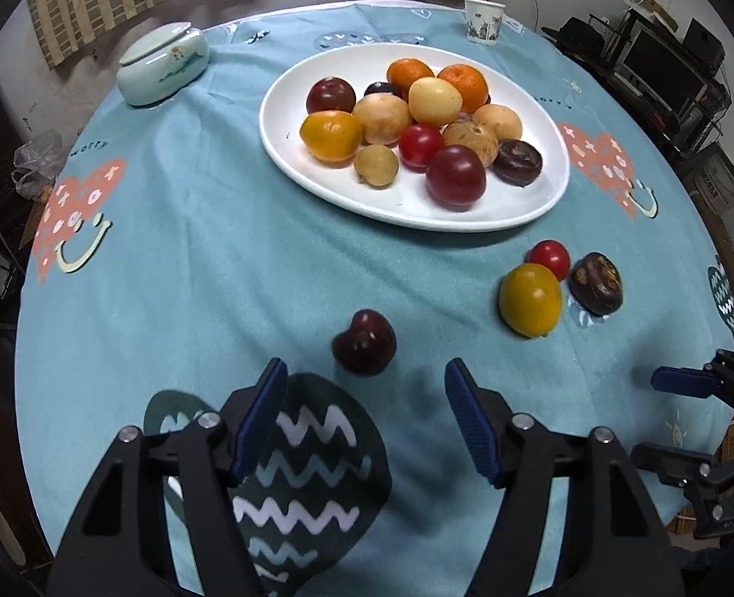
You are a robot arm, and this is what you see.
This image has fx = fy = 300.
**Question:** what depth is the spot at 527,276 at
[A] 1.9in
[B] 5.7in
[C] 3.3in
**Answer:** B

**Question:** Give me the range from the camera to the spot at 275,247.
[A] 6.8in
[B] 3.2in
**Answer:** A

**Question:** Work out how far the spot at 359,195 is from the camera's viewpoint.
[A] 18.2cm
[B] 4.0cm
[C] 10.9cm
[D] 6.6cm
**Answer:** A

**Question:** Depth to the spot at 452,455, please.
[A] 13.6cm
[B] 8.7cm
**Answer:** A

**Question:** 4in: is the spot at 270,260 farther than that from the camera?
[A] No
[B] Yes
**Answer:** B

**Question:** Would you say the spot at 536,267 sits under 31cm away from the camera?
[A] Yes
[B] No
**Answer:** A

